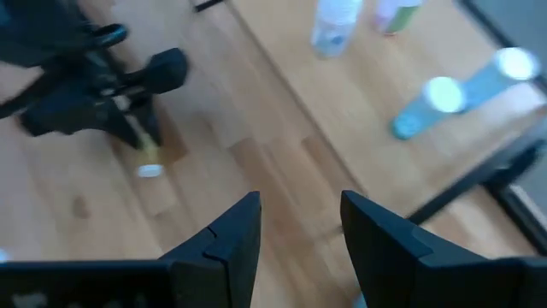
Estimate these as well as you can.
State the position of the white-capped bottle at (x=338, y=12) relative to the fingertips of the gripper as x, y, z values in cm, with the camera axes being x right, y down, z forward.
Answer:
[3.4, -12.6, 9.9]
